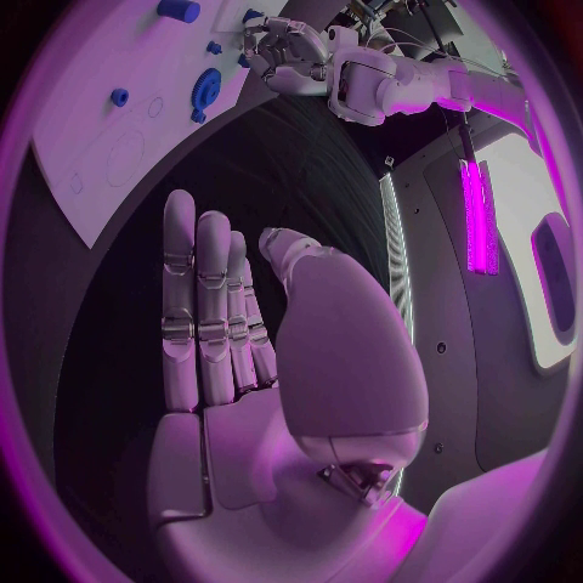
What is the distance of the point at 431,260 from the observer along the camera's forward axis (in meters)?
1.182

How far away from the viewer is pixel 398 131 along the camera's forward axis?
1.655 metres

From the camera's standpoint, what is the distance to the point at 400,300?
123.7 centimetres

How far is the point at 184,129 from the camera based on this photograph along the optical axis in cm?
19.8

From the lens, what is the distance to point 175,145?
20.7cm

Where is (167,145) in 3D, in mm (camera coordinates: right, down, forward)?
(-196, -191, 185)

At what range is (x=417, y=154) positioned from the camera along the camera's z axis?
5.438 ft

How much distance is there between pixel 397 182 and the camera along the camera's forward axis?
1931 mm

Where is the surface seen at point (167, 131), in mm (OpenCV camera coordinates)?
(-183, -195, 165)

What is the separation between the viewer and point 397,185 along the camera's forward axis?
1.920 metres

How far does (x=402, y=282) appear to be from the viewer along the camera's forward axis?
133.3 centimetres
